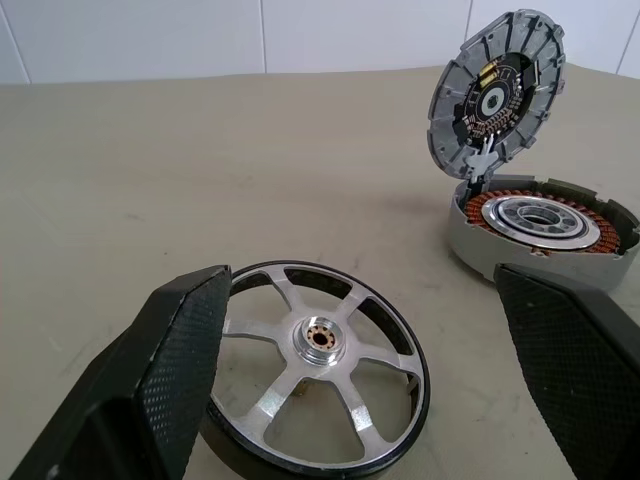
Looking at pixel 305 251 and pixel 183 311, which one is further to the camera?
pixel 305 251

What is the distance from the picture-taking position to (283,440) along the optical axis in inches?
5.33

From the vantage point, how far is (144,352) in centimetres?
6.2

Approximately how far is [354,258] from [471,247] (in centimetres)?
6.3

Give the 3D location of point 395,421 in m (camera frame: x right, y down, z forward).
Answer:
(0.027, 0.063, 0.142)

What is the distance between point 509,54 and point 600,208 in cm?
10.3

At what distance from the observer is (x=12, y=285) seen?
0.193 m

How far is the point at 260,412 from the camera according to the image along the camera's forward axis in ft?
0.371

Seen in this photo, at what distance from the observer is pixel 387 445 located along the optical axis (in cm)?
11.7

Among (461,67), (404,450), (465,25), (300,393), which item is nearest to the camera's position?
(404,450)

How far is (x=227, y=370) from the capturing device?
0.159 meters

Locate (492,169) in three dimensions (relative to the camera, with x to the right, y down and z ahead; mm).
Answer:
(106, -47, 243)

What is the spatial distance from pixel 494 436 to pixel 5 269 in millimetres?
240

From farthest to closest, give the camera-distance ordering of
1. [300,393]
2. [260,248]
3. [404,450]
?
[260,248], [300,393], [404,450]

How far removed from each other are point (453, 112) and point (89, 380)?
0.205m

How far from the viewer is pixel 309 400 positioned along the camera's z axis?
0.148 meters

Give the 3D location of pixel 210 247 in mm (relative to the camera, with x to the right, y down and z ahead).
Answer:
(-64, 1, 229)

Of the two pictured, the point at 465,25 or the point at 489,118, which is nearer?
the point at 489,118

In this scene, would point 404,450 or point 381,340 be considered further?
point 381,340

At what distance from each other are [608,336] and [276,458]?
8.3cm

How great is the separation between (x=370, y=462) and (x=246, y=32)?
712 mm

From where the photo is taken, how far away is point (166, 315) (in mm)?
70

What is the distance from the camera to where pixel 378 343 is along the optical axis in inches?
6.61
